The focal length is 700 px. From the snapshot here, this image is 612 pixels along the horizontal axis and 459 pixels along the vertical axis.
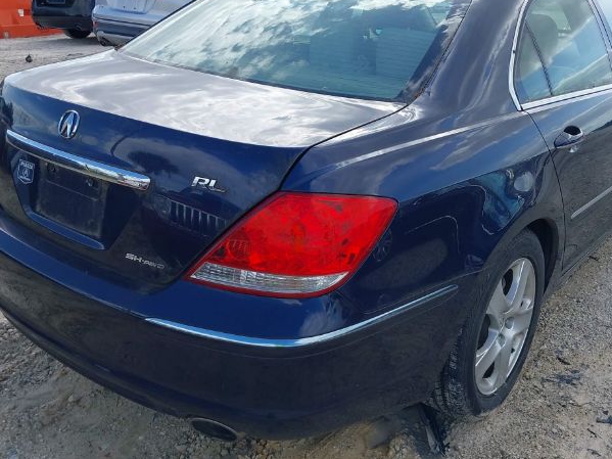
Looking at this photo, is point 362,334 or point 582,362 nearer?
point 362,334

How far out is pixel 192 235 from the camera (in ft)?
6.13

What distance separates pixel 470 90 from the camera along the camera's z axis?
92.0 inches

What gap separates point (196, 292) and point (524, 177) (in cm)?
124

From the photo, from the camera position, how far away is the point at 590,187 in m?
3.03

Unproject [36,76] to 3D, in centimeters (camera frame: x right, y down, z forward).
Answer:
(-94, -54, 246)

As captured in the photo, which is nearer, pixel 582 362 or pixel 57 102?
pixel 57 102

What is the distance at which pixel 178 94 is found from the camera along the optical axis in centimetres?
223

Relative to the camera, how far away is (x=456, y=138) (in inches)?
85.7

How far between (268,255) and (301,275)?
102mm

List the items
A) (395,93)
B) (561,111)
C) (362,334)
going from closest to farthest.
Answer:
(362,334)
(395,93)
(561,111)

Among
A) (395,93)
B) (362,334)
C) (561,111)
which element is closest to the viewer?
(362,334)

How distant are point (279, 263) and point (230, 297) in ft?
0.53

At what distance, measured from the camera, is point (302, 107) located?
7.05 feet

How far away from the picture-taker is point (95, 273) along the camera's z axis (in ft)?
6.75

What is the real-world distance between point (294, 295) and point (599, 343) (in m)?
2.10

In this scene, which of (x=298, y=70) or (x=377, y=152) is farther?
(x=298, y=70)

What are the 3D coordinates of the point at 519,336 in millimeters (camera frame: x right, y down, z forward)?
(867, 435, 2799)

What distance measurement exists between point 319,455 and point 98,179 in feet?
4.10

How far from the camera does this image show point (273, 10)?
2.86m

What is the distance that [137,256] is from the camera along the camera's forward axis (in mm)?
1972

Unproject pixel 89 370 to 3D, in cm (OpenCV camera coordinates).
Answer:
(-66, 43, 215)

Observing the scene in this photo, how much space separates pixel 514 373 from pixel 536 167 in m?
0.89
